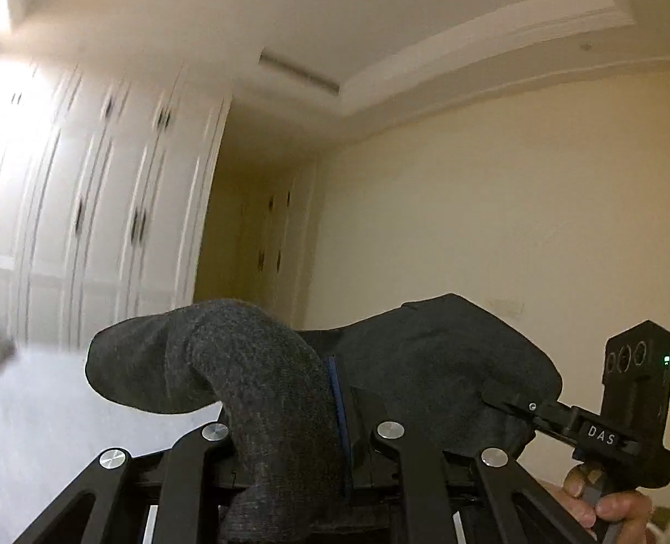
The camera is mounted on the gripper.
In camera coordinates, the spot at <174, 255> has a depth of 2.2 m.
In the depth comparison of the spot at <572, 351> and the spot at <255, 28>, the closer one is the spot at <572, 351>.
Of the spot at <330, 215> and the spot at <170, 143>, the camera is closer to the spot at <170, 143>.
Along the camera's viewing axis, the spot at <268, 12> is 1.8 m out.
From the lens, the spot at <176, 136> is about 2.1 m away.
